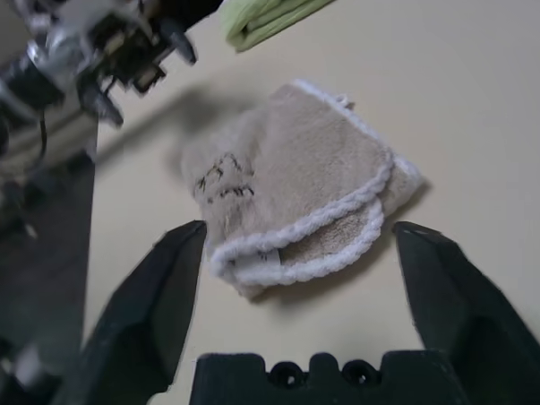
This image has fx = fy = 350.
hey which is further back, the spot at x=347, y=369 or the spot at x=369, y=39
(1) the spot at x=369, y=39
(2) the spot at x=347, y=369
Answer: (1)
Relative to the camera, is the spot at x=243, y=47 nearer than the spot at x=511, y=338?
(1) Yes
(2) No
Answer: (2)
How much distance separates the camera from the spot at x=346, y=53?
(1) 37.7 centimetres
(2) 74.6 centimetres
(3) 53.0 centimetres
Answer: (1)
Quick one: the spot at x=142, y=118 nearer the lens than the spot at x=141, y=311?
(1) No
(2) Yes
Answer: (1)
